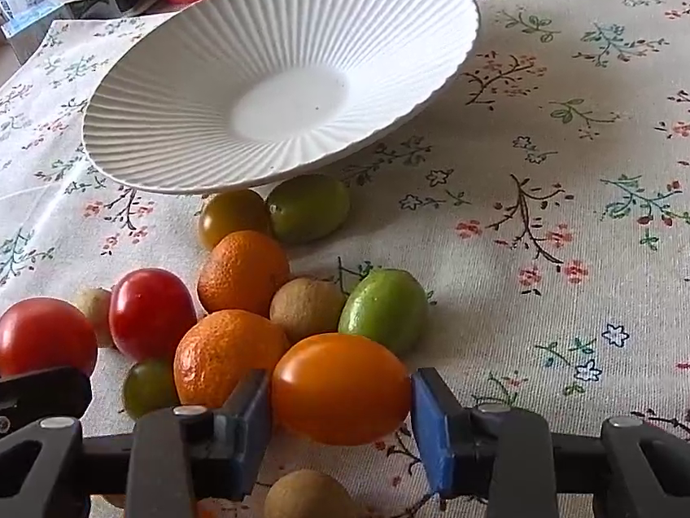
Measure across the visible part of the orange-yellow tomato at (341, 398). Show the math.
Real span ~ 2.6 cm
Edges: (341, 334), (341, 445)
Span in the image = 445 - 334 = 111 px
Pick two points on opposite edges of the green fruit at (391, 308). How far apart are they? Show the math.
Real span ~ 2.6 cm
Edges: (351, 293), (424, 322)
Span in the image = sqrt((424 - 351)**2 + (322 - 293)**2) = 79 px
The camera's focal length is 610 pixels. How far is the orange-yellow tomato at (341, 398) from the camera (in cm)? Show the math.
Depth = focal length * real span / span in the image = 610 * 2.6 / 111 = 14.3 cm
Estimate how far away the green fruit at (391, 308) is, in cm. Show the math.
Depth = focal length * real span / span in the image = 610 * 2.6 / 79 = 20.1 cm
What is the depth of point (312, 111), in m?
0.310
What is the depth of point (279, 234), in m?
0.249
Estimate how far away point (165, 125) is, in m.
0.307
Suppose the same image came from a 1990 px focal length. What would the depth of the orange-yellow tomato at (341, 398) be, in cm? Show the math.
Depth = focal length * real span / span in the image = 1990 * 2.6 / 111 = 46.6 cm
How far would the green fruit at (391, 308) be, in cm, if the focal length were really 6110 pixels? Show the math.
Depth = focal length * real span / span in the image = 6110 * 2.6 / 79 = 201.1 cm
